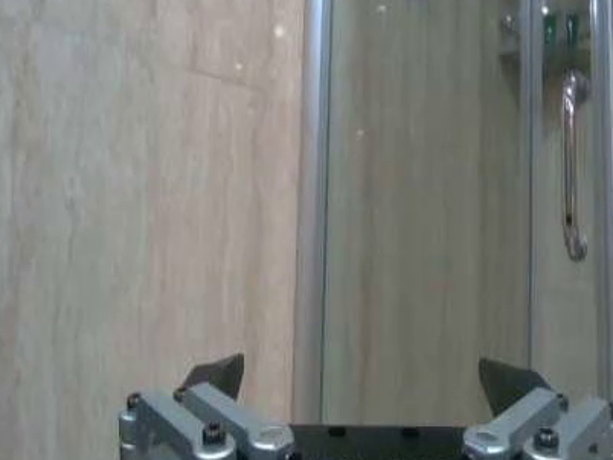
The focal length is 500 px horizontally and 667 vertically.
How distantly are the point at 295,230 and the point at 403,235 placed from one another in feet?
0.683

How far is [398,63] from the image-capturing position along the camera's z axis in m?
0.724

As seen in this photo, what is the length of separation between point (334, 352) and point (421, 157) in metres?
0.276

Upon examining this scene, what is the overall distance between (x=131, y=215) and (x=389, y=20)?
16.84 inches

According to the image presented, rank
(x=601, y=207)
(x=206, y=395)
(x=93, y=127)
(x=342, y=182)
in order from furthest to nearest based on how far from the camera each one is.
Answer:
(x=342, y=182) → (x=93, y=127) → (x=601, y=207) → (x=206, y=395)

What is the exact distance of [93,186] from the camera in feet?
2.113

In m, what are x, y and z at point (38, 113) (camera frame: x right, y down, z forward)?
(-0.318, -0.105, 0.605)

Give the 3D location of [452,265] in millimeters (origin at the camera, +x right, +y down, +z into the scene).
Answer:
(189, 34, 636)

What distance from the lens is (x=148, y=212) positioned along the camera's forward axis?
2.254 feet

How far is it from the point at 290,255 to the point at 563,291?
42.9cm

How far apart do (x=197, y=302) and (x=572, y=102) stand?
0.526 metres

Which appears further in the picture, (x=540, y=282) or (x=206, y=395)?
(x=540, y=282)

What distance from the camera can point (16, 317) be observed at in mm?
595

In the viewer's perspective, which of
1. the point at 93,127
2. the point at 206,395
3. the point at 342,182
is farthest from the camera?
the point at 342,182

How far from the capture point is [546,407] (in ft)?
0.451

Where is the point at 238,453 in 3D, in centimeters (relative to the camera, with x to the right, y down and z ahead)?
(-1.8, 4.5, 13.7)

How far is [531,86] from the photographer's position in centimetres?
56.1

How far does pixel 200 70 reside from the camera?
731 mm

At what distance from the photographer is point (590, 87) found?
542 millimetres

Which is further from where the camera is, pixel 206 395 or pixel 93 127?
pixel 93 127

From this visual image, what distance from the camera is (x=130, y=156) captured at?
670 mm

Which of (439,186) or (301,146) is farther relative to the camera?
(301,146)

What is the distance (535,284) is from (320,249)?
1.178 feet
